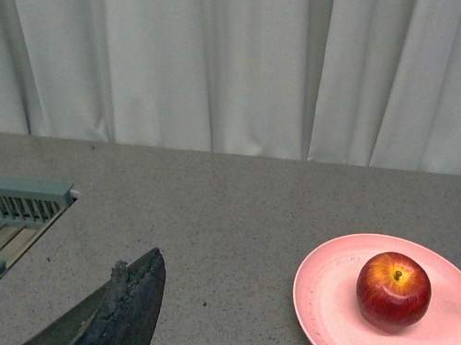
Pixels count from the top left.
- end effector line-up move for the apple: right by 0.109 meters / down by 0.209 meters
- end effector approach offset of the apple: 0.204 meters
